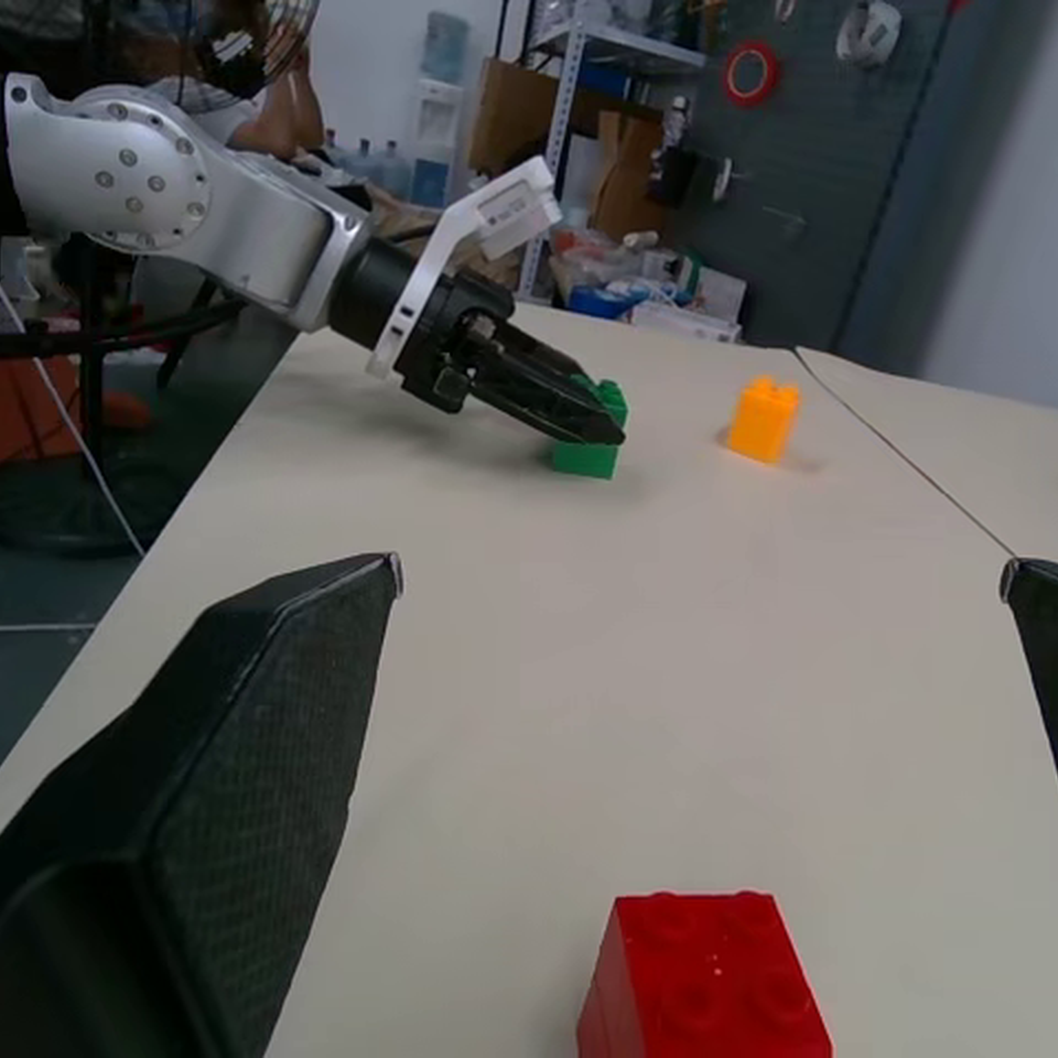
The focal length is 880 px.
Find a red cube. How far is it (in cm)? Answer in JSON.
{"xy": [697, 979], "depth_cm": 14.4}
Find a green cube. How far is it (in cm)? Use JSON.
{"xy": [589, 461], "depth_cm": 42.1}
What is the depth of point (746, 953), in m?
0.151
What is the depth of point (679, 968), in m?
0.146
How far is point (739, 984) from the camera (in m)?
0.145
